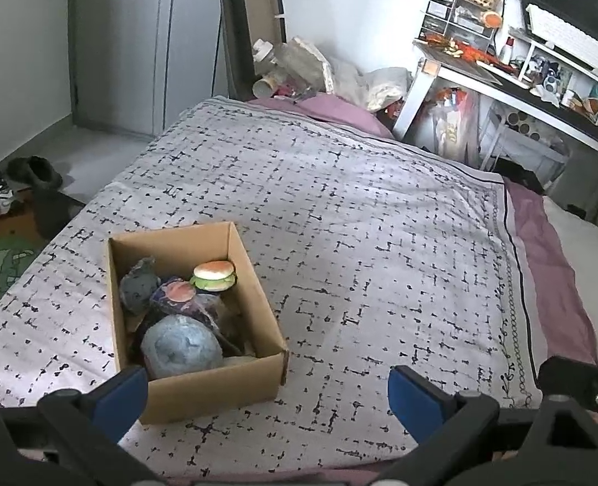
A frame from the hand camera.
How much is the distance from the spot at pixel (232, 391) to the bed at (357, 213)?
Close to 41.6 centimetres.
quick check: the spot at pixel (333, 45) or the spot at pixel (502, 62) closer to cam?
The spot at pixel (502, 62) is nearer.
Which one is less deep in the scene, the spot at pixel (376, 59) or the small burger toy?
the small burger toy
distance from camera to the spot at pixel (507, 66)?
Depth: 108.7 centimetres.
